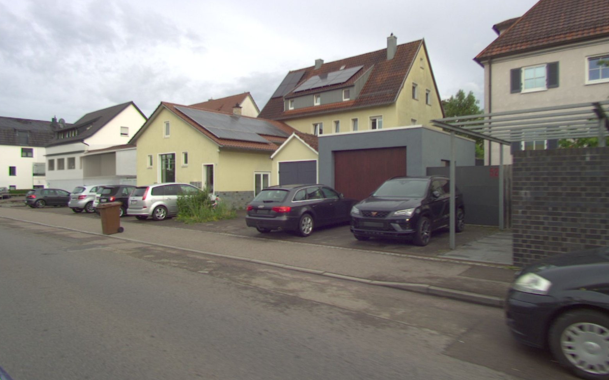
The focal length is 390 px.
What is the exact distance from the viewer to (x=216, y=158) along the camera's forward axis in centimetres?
2108

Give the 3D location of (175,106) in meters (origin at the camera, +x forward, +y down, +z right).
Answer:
(23.43, -4.98, -7.88)

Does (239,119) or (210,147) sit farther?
(239,119)

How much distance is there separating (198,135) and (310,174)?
8.44m

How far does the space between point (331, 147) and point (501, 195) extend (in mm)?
6368

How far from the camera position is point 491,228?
11145mm

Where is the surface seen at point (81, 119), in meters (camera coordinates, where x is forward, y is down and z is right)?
(56.92, -10.22, -33.03)

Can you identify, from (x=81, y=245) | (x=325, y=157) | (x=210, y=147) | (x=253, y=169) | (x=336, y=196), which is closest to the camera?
(x=81, y=245)

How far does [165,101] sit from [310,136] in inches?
449

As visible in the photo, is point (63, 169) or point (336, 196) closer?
point (336, 196)

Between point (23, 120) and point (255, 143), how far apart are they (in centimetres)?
5902

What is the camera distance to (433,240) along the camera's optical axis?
914 cm

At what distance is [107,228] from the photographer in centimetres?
1329

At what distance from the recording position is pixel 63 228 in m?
15.3

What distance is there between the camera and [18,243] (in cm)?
1048

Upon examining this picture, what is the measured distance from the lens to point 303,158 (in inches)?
678

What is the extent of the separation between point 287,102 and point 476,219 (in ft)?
74.0

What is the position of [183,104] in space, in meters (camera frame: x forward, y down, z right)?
(25.05, -5.46, -7.85)

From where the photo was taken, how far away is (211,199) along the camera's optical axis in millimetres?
16727

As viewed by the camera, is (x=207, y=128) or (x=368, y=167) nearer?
(x=368, y=167)

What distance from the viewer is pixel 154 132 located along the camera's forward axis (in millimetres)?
25225

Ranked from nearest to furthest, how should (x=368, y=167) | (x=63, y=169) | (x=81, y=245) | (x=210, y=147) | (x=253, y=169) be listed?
(x=81, y=245) → (x=368, y=167) → (x=210, y=147) → (x=253, y=169) → (x=63, y=169)

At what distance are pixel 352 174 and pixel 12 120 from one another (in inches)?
2673
